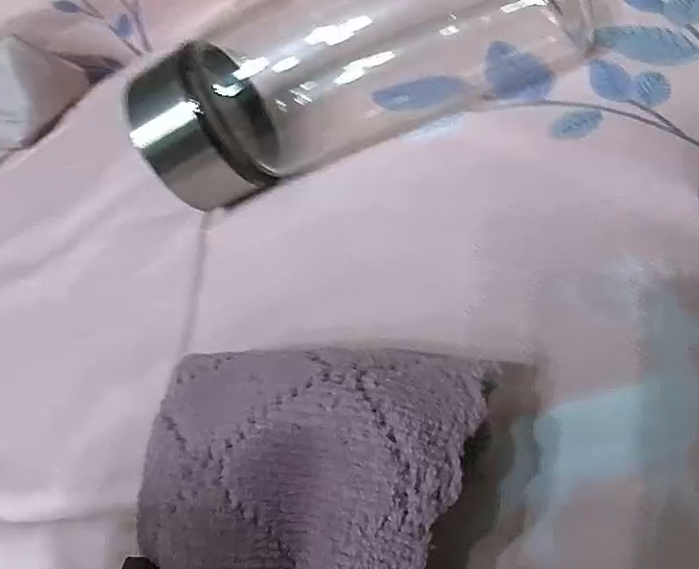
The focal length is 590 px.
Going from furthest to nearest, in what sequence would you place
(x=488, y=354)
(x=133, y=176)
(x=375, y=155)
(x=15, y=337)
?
(x=133, y=176) → (x=15, y=337) → (x=375, y=155) → (x=488, y=354)

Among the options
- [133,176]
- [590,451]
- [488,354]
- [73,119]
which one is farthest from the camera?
[73,119]

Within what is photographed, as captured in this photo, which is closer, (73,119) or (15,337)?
(15,337)

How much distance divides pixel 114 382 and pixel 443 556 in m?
0.143

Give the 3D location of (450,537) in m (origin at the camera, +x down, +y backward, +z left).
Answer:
(0.053, -0.119, -0.023)

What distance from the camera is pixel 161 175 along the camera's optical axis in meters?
0.207

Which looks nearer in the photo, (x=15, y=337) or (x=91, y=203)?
(x=15, y=337)

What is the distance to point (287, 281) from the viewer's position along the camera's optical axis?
19.3 cm

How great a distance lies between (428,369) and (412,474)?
22mm

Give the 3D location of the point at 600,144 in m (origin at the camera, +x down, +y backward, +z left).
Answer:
(-0.045, -0.167, -0.076)

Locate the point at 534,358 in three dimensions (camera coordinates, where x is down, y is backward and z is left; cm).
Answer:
(1.6, -13.7, -4.4)

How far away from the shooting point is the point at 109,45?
0.480 metres

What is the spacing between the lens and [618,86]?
17.8cm

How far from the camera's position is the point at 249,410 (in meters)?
0.110

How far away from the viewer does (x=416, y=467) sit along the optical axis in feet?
0.318

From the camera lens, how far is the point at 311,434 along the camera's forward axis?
103mm

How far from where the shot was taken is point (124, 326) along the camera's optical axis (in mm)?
224

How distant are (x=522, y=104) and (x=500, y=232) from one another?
2.30 inches

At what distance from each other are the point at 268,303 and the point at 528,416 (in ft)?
0.311

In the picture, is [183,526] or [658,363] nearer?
[183,526]

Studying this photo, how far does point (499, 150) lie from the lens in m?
0.185

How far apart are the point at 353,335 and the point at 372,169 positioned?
7.0 centimetres
